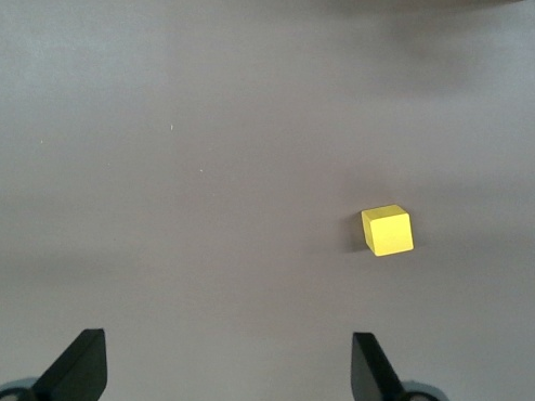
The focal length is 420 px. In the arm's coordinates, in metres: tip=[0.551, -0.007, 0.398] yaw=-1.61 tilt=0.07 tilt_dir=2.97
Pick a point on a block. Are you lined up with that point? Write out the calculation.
Block: pixel (386, 223)
Going straight down, the gripper lands at: (252, 179)
Gap right in the image ~ 0.168 m
Gap up in the image ~ -0.050 m
Image right, in the arm's axes = (cos(yaw), sin(yaw)) = (cos(-1.61), sin(-1.61)) = (-0.039, -0.999)
Image up, in the arm's axes = (-sin(yaw), cos(yaw)) = (0.999, -0.039)
Move = gap right * image right + gap up * image up = 0.168 * (-0.039, -0.999) + (-0.050) * (0.999, -0.039) = (-0.057, -0.166) m
New position = tip + move = (0.551, -0.007) + (-0.057, -0.166) = (0.494, -0.173) m
Length of the move = sqrt((-0.057)**2 + (-0.166)**2) = 0.176 m
Lined up (within 0.02 m)? 0.176 >= 0.02, so no
